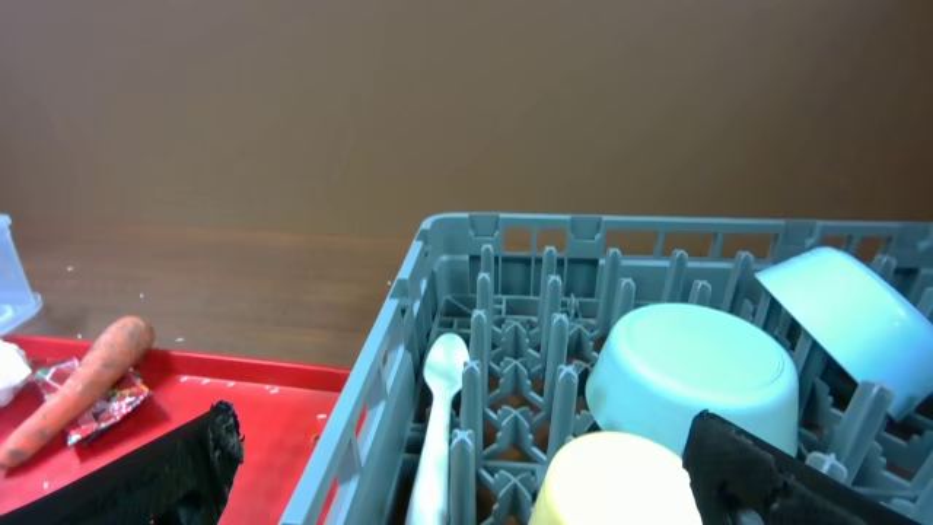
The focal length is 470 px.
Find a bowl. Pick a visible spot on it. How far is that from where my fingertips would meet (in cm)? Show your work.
Where the fingertips would meet: at (461, 434), depth ≈ 9.5 cm
Bowl: at (872, 333), depth ≈ 26.5 cm
Ahead = object depth − fingertip depth = 26.5 − 9.5 = 17.0 cm
Right of the fingertips ≈ 23.2 cm
Down from the fingertips ≈ 0.6 cm
Distance = √(ahead² + right² + down²) = √(17.0² + 23.2² + 0.6²) = 28.8 cm
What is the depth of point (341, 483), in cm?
21.9
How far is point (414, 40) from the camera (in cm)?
55.2
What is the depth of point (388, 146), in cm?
61.3
